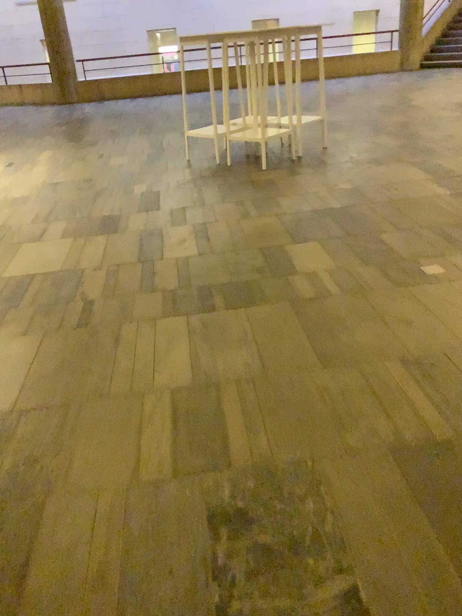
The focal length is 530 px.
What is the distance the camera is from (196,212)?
398 centimetres

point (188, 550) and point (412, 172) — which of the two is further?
point (412, 172)

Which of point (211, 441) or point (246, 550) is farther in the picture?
point (211, 441)

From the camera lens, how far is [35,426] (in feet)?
6.14

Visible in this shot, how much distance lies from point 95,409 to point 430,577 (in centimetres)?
120

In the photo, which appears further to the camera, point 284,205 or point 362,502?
point 284,205

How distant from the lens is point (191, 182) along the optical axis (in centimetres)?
478

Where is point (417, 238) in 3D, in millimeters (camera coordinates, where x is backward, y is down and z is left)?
(-3189, -418, -1119)

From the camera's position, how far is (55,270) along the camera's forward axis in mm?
3190

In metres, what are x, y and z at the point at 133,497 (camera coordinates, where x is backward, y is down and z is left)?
(-1.55, 0.55, 0.28)

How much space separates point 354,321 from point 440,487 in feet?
3.19

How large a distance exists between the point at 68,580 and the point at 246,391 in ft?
2.85

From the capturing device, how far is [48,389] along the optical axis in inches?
81.8

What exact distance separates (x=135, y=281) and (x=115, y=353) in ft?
2.48

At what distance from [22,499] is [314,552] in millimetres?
857

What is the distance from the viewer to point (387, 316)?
2.37 metres

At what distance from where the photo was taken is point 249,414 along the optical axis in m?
1.84

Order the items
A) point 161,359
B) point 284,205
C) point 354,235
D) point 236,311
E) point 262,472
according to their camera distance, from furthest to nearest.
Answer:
point 284,205
point 354,235
point 236,311
point 161,359
point 262,472

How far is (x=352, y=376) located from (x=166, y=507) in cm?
86

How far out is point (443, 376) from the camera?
194 cm

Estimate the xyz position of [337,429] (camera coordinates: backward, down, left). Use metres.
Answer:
(-1.74, 0.39, -0.35)

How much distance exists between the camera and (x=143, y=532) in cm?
144

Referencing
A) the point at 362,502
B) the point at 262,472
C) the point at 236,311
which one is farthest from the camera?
the point at 236,311
